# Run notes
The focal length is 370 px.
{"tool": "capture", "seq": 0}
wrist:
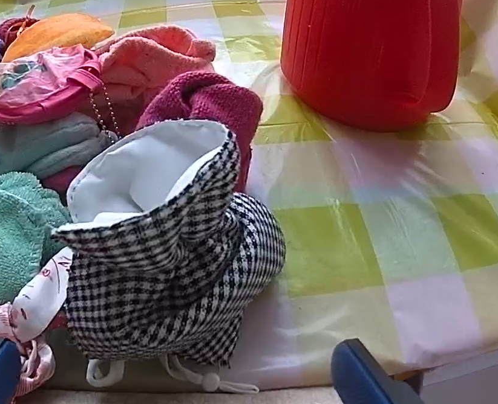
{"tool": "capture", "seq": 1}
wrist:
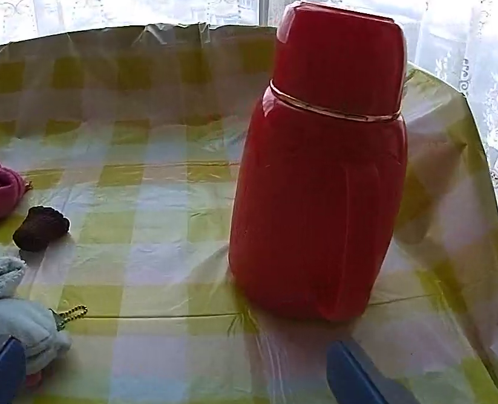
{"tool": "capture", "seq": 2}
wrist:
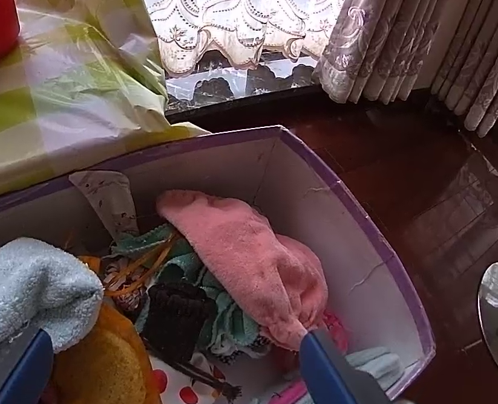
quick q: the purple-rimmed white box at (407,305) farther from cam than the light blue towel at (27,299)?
Yes.

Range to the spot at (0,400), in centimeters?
6.2 centimetres.

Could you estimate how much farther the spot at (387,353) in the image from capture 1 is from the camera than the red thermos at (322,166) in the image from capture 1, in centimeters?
4.7 centimetres.

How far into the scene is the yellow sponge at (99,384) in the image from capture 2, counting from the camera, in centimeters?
20.5 centimetres.

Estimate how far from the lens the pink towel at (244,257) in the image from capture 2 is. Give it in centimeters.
26.1 centimetres.

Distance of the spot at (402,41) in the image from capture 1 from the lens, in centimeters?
20.8 centimetres.

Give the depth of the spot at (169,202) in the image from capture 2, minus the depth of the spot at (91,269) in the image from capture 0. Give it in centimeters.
19.3 centimetres.

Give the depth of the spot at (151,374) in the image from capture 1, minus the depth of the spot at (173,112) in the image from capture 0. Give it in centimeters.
6.8 centimetres.

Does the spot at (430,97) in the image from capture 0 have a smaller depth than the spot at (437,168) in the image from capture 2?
Yes.

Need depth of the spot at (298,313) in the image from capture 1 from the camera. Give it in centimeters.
28.6 centimetres.

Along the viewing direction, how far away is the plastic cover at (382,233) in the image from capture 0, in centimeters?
21.3 centimetres.

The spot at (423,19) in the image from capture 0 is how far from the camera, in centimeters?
18.9 centimetres.

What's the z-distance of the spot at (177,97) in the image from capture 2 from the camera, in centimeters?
110.5 centimetres.

